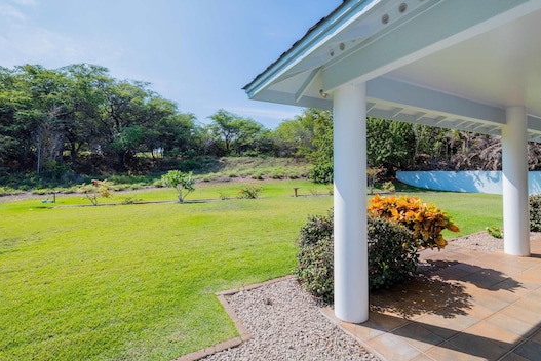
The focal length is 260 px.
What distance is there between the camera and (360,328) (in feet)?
8.58

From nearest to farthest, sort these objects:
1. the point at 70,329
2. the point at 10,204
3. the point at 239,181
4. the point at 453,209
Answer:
the point at 70,329, the point at 453,209, the point at 10,204, the point at 239,181

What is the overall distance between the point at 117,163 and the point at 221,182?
12.4 metres

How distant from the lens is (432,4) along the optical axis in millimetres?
1616

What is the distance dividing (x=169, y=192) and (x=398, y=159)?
1698 cm

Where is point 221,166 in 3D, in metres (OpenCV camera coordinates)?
(-4.95, -1.45, 26.45)

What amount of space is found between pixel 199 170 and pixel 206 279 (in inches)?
889

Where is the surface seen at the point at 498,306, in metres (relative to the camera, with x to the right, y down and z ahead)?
(2.60, 1.43, 2.96)

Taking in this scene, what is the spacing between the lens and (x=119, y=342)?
261cm

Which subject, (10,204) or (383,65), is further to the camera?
(10,204)

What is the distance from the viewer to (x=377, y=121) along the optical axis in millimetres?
19864

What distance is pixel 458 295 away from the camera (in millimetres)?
3237

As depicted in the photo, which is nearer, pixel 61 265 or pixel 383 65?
pixel 383 65

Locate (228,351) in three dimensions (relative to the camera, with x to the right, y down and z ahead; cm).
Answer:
(-37, 153, 241)

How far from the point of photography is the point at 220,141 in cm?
3256

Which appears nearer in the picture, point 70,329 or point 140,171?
point 70,329

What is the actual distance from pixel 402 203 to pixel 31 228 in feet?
30.9

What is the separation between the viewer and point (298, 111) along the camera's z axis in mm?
32316

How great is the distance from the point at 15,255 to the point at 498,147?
2200 centimetres

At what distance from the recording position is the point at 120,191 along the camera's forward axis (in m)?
17.7

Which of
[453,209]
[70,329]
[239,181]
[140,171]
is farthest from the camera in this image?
[140,171]

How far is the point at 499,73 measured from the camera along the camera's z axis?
115 inches

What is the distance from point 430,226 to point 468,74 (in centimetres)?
203
